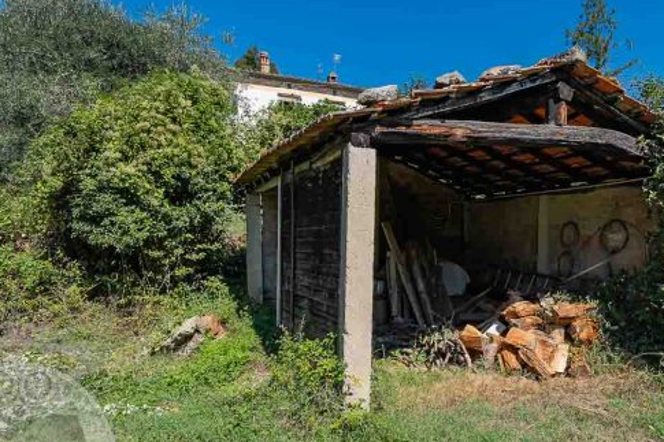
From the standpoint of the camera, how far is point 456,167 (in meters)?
9.11

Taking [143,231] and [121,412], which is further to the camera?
[143,231]

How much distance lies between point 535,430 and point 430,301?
3696mm

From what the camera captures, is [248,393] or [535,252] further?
[535,252]

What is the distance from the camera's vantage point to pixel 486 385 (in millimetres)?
5555

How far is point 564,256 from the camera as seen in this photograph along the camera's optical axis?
8.32m

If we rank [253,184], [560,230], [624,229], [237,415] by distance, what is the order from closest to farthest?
1. [237,415]
2. [624,229]
3. [560,230]
4. [253,184]

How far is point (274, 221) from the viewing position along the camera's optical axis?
993 centimetres

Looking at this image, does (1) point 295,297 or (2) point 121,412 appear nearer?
(2) point 121,412

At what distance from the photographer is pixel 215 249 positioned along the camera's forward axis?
10.3 m

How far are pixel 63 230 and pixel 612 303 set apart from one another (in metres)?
9.04

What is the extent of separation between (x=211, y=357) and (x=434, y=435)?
3.39 metres

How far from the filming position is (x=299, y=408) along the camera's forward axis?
15.4 feet

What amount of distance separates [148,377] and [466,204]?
25.1 ft

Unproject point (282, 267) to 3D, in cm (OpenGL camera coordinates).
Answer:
(-67, -73, -829)

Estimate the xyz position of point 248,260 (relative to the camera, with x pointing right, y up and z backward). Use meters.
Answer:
(-1.53, -0.81, -10.86)

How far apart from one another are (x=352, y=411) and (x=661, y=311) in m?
3.81

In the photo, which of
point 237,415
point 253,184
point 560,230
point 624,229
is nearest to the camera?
point 237,415

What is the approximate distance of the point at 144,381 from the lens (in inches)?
241

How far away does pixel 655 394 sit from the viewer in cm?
474

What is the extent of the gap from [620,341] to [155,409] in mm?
5189

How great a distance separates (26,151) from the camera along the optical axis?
14055 mm

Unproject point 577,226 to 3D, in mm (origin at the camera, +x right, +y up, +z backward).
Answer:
(4132, -84, -8088)
